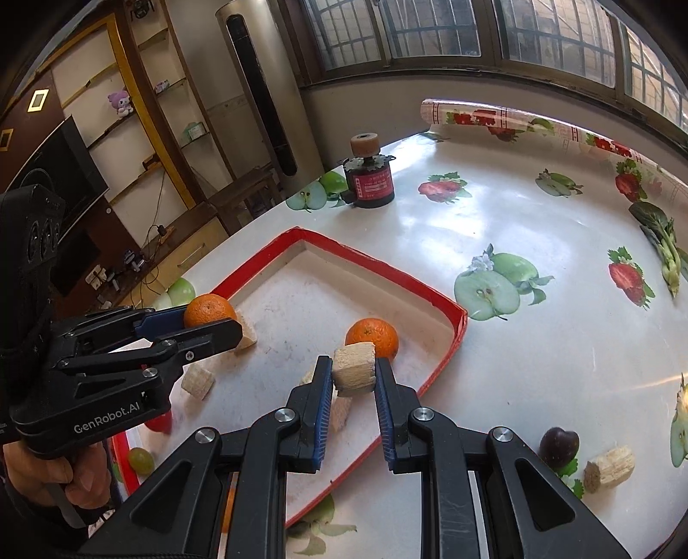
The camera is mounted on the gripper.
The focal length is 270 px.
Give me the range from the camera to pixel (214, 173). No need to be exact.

5 ft

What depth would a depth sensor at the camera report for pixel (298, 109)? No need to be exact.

5 ft

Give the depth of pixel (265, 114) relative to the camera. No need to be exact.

5 ft

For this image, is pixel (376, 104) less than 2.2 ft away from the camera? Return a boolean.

false

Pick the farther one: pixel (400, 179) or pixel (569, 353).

pixel (400, 179)

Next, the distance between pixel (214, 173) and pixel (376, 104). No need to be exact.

4 ft

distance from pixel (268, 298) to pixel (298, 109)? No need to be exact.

6 ft

